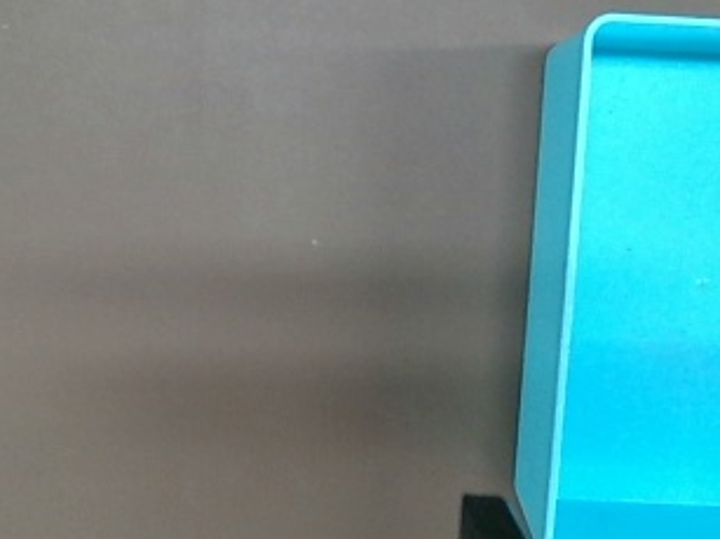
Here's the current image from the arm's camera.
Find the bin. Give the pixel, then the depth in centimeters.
(549, 301), 55.0 cm

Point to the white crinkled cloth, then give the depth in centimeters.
Not found

